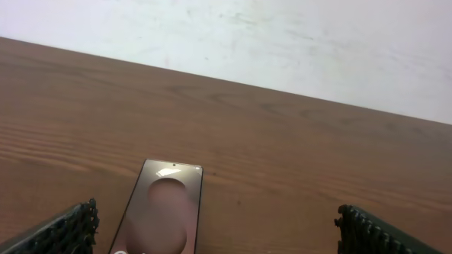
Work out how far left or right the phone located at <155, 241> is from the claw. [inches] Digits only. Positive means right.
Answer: -2.6
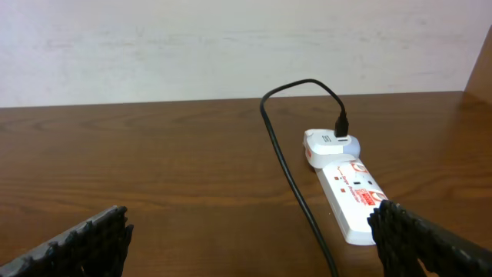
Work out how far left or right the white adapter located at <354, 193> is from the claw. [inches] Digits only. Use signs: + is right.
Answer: 5.2
